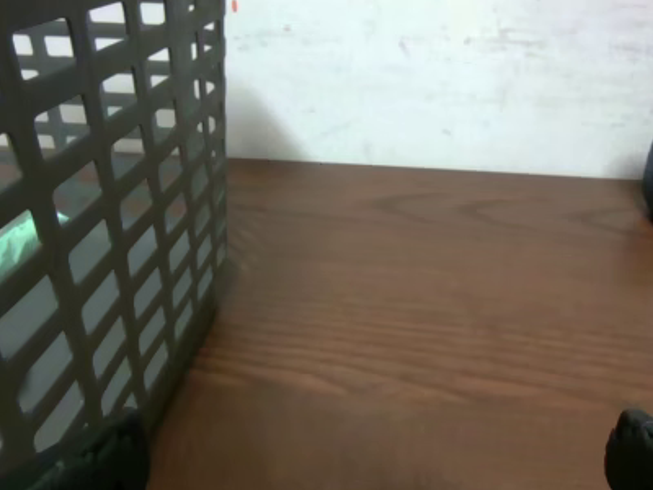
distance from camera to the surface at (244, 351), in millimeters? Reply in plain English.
Along the camera's viewing axis, the surface at (244, 351) is 352 mm out.

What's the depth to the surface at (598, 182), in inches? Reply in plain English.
From the viewpoint of this photo, the surface at (598, 182) is 22.3 in away.

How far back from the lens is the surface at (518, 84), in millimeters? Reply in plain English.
Measured from the camera, the surface at (518, 84) is 535 mm away.

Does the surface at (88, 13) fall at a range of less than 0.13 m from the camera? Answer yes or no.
no

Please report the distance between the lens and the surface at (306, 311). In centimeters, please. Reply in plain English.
The surface at (306, 311) lies at roughly 38.5 cm from the camera.

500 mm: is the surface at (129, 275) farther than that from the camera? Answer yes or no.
no

